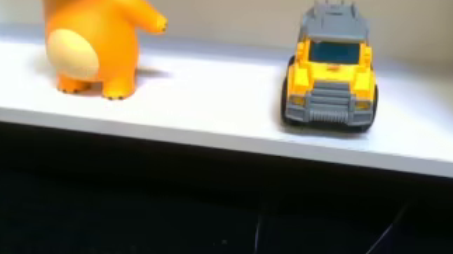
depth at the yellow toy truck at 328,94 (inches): 11
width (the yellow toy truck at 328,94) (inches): 2
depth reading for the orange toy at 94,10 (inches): 12
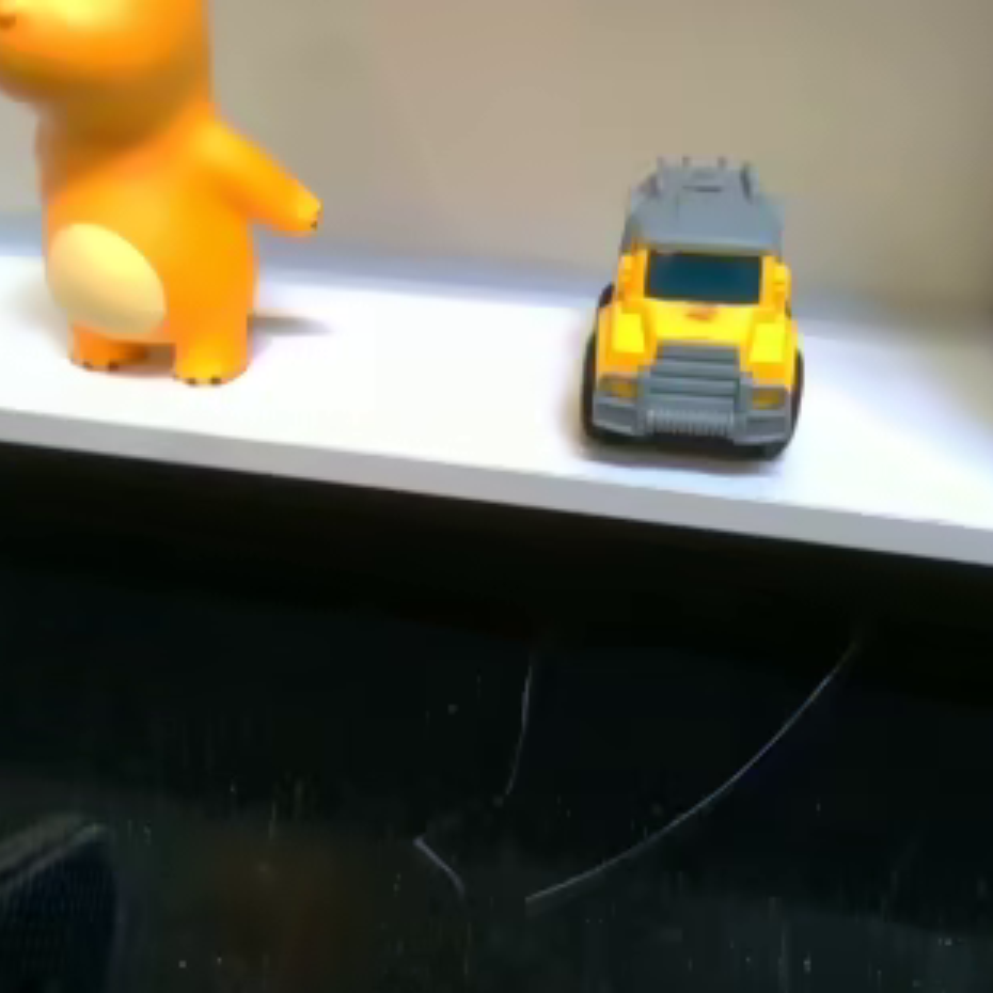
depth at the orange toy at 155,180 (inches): 12
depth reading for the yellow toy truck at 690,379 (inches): 11
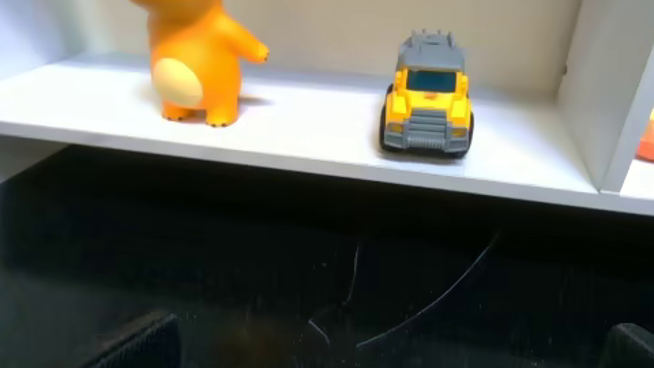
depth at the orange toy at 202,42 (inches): 12
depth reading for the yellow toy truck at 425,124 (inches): 11
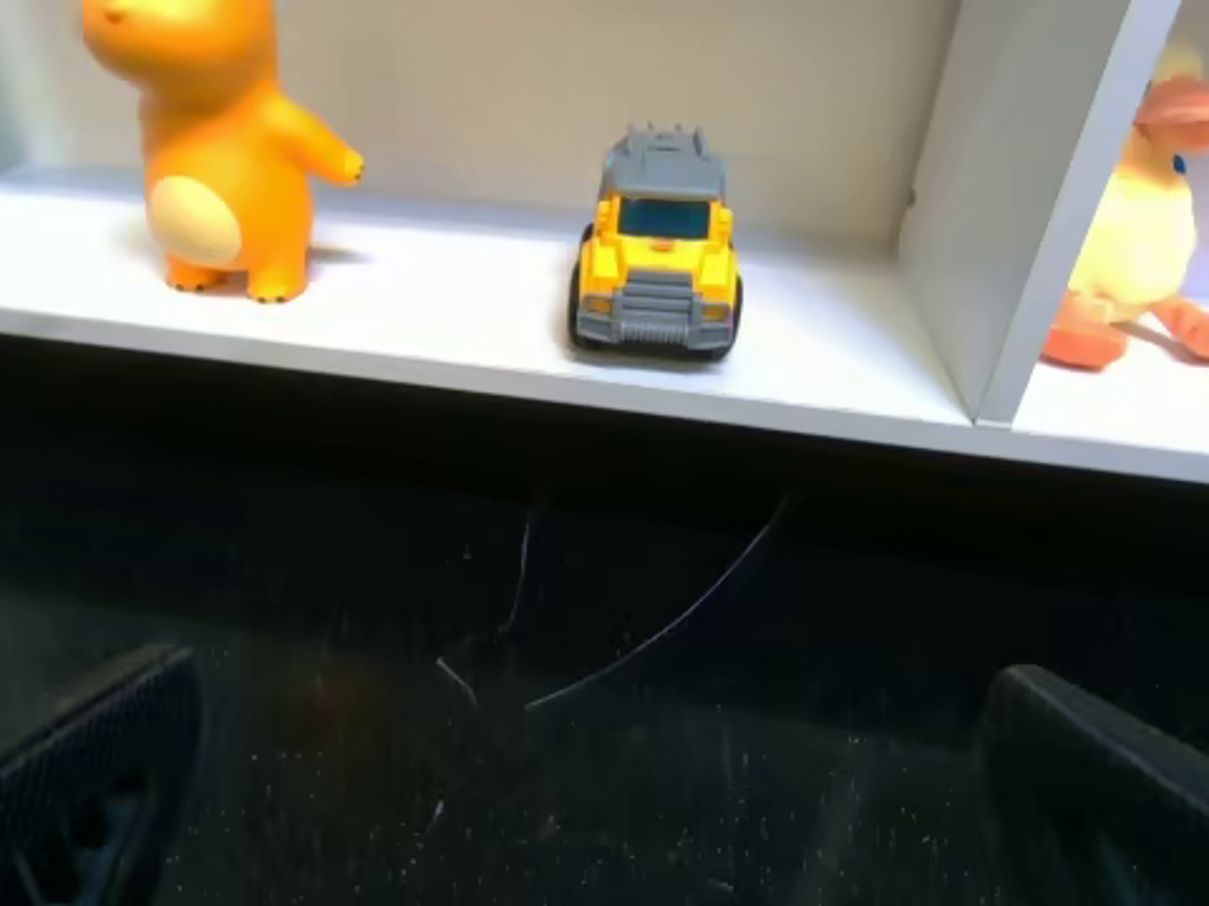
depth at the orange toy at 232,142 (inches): 12
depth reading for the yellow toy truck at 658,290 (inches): 11
